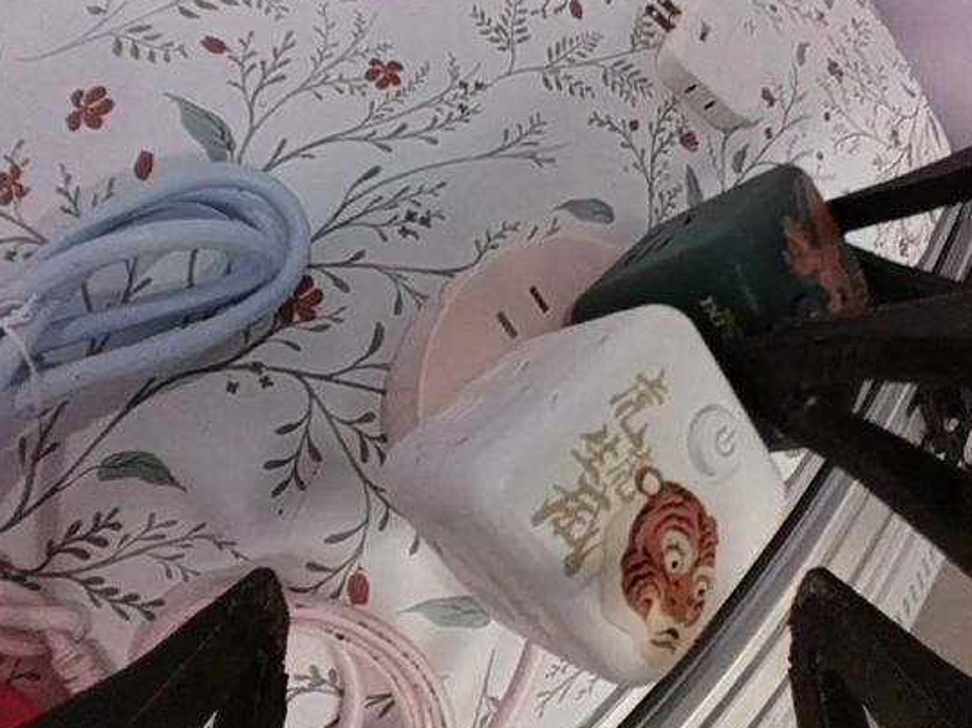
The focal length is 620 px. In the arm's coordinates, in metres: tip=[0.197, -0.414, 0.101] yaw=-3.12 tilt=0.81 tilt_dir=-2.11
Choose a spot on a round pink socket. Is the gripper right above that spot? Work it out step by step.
Round pink socket: pixel (517, 297)
Where the gripper would land: (540, 615)
Offset right in the picture ≈ 0.024 m (measured parallel to the ground, though from here the point appears left of the landing spot)
Offset up in the picture ≈ 0.068 m
Picture right, in the arm's axes = (cos(yaw), sin(yaw)) = (cos(-3.12), sin(-3.12)) = (-1.000, -0.022)
Picture up, in the arm's axes = (-sin(yaw), cos(yaw)) = (0.022, -1.000)
Move = offset right · picture right + offset up · picture up = 0.024 · (-1.000, -0.022) + 0.068 · (0.022, -1.000) = (-0.023, -0.069) m
Goal = tip + move = (0.197, -0.414) + (-0.023, -0.069) = (0.174, -0.483) m
Length of the move = √((-0.023)² + (-0.069)²) = 0.073 m
Lined up (within 0.02 m)? 0.073 ≥ 0.02, so no
